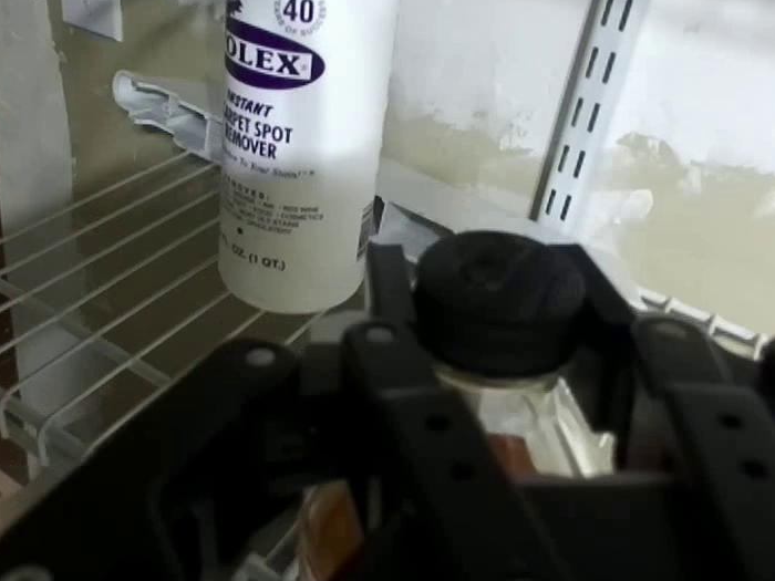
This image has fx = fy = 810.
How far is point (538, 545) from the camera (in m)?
0.08
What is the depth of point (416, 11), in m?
0.54
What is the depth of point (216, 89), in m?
0.65
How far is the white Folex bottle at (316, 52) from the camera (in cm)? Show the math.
True size ≈ 7.5 cm
Edge pixels: (225, 49), (391, 56)
Size in pixels = sqrt((391 - 225)^2 + (56 - 49)^2) = 166 px
Depth = focal length * true size / size in pixels = 810 * 7.5 / 166 = 36.6 cm
